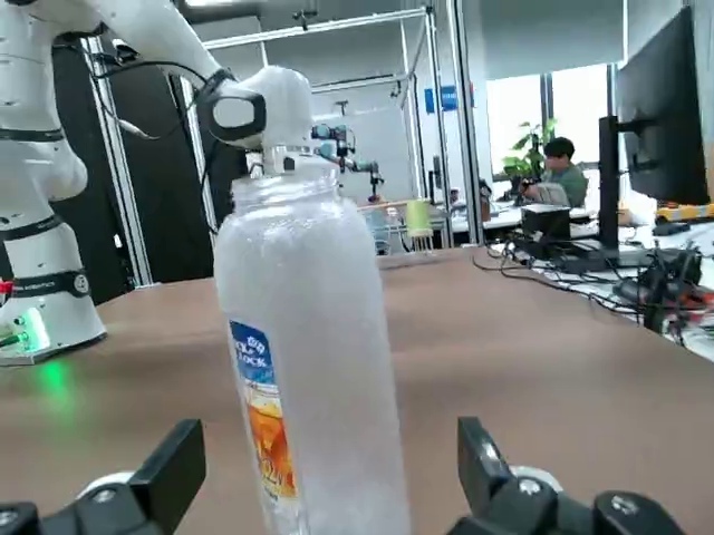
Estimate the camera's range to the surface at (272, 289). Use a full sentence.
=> From the lens, the surface at (272, 289) is about 20.4 cm away.
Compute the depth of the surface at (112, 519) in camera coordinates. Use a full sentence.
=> The surface at (112, 519) is at a depth of 8.8 cm.
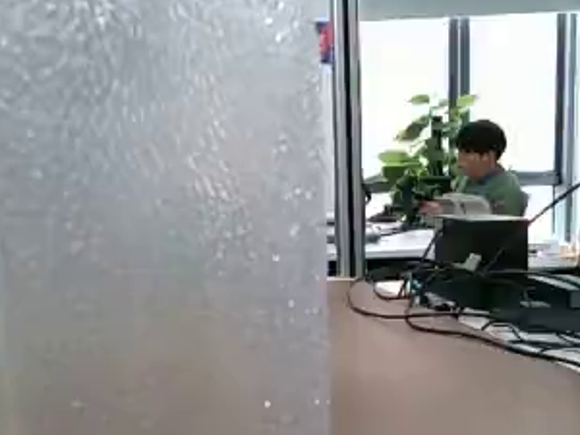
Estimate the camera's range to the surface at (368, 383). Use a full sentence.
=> From the lens, the surface at (368, 383) is about 67.6 cm away.
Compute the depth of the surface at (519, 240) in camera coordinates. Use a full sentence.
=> The surface at (519, 240) is at a depth of 110.1 cm.
